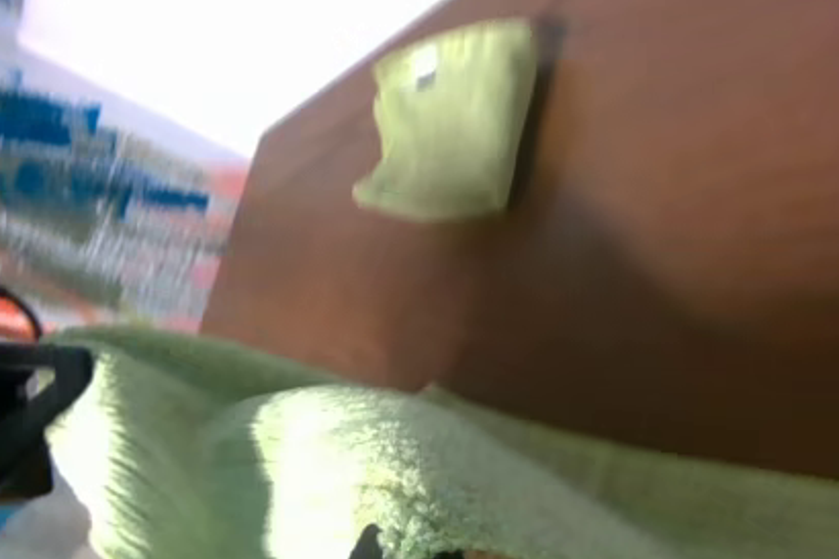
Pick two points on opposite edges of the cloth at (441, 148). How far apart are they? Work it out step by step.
True size ≈ 13.6 cm
Edges: (429, 220), (463, 27)
Apparent size = sqrt((463 - 429)^2 + (220 - 27)^2) = 196 px
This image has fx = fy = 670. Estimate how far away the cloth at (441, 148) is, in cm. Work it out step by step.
Depth = focal length * true size / apparent size = 670 * 13.6 / 196 = 46.5 cm
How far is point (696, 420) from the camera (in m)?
0.28
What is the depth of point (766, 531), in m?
0.24
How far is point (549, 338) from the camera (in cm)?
37.0
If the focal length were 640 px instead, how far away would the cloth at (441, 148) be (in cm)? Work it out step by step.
Depth = focal length * true size / apparent size = 640 * 13.6 / 196 = 44.4 cm
